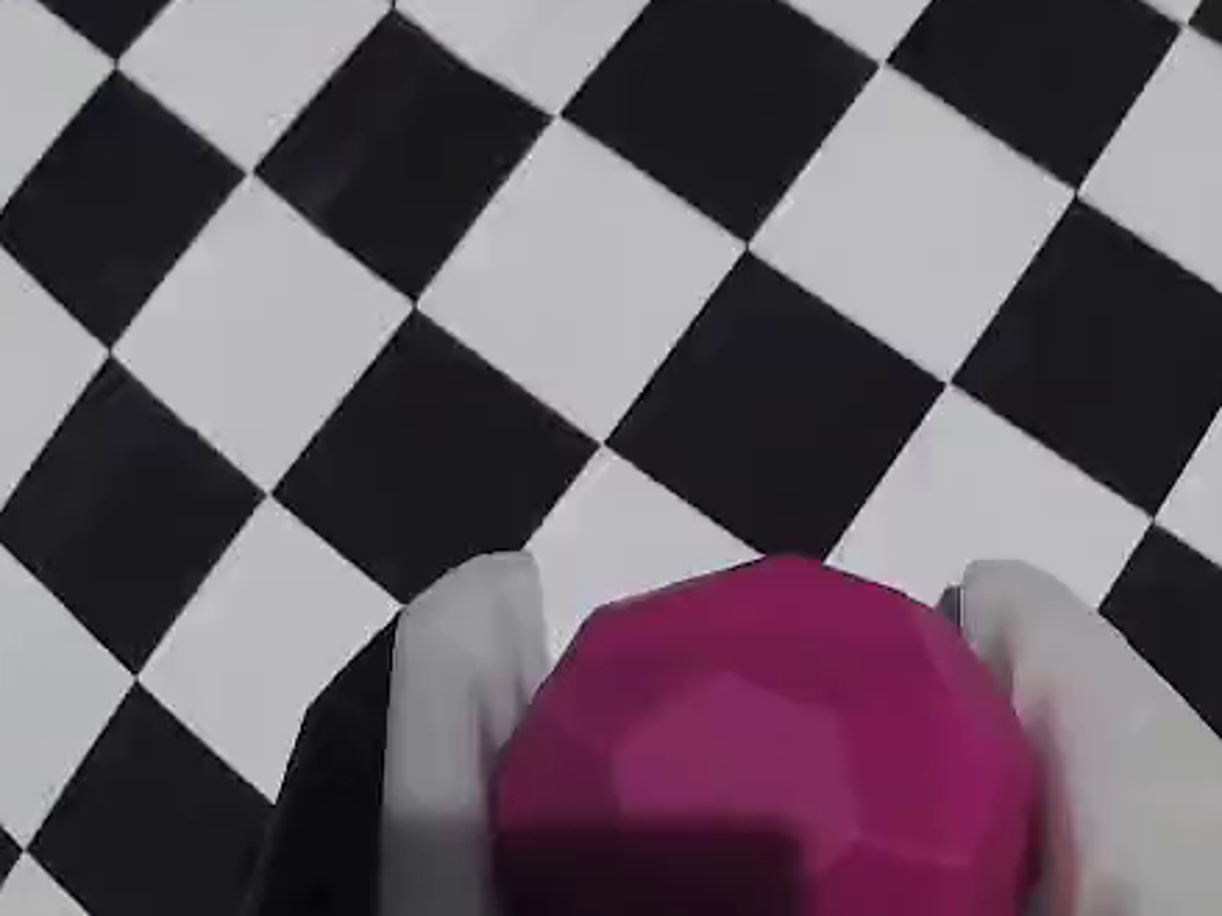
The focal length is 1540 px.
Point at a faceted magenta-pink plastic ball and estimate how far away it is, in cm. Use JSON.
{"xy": [769, 775], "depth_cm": 8.1}
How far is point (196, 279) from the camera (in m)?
0.123
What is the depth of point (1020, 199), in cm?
12.7
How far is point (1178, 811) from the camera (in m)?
0.081
